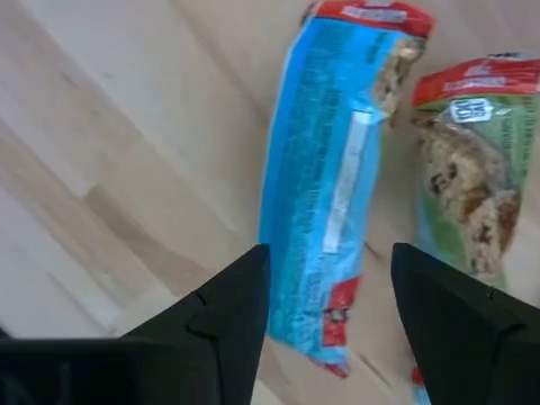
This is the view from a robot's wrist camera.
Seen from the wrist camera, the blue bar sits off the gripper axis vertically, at 2cm up.
